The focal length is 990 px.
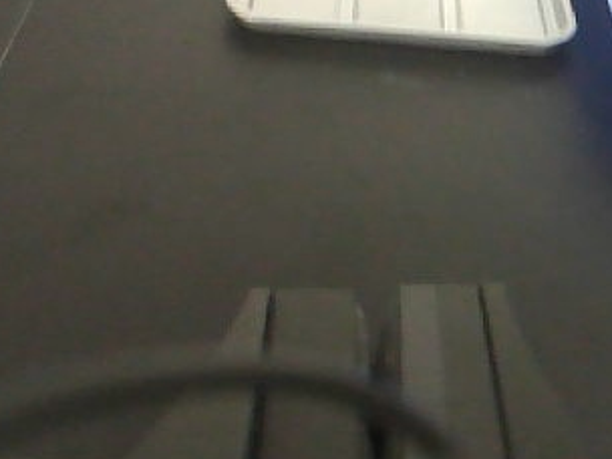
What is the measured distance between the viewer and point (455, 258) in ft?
1.021

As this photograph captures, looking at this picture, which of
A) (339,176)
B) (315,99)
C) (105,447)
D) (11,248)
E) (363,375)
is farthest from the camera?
(315,99)

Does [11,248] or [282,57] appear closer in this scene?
[11,248]

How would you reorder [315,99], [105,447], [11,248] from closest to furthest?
[105,447]
[11,248]
[315,99]

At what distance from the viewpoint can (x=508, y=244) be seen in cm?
31.7

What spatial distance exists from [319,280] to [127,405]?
0.212 ft

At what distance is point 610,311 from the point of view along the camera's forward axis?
0.977ft

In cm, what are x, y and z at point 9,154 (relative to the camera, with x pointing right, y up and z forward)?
(-9.9, 2.6, 33.9)

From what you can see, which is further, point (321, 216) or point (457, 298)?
point (321, 216)

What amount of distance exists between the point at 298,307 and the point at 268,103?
10.24 inches

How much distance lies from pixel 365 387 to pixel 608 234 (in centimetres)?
24.9

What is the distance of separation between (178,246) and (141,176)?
37 mm

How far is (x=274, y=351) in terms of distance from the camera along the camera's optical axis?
4.11 inches

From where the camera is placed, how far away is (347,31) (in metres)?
0.403

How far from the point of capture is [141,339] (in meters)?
0.282

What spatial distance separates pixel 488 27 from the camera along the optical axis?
16.40 inches

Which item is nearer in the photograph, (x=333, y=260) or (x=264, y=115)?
(x=333, y=260)

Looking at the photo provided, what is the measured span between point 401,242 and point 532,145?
0.239ft

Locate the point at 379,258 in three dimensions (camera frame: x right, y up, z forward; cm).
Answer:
(2.3, -0.9, 31.0)

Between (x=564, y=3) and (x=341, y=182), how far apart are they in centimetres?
15.9

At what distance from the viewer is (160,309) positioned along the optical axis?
0.291 meters

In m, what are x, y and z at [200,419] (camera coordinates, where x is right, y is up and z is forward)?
(-0.009, -0.016, 0.090)

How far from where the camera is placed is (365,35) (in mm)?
403
